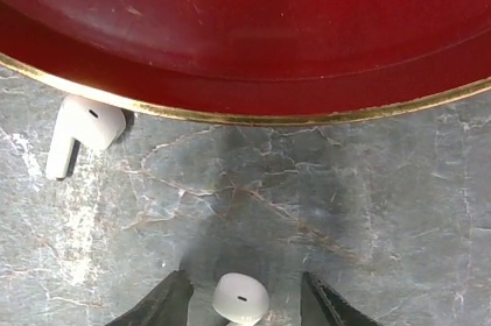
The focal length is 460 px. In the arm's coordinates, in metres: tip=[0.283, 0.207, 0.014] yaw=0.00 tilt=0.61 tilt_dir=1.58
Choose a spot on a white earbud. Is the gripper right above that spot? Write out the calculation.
White earbud: pixel (240, 297)
Spot straight below the gripper: (243, 282)
Error right in the picture: about -0.002 m
Error up in the picture: about -0.006 m
Picture right, in the arm's axes = (cos(yaw), sin(yaw)) = (cos(0.00), sin(0.00)) = (1.000, 0.000)
Picture up, in the arm's axes = (-sin(yaw), cos(yaw)) = (0.000, 1.000)
Move = error right * picture right + error up * picture up = -0.002 * (1.000, 0.000) + (-0.006) * (0.000, 1.000) = (-0.002, -0.006) m
New position = tip + move = (0.283, 0.207) + (-0.002, -0.006) = (0.281, 0.201) m
Length of the move = sqrt((-0.002)^2 + (-0.006)^2) = 0.006 m
Lined up (within 0.02 m)? 0.006 < 0.02, so yes
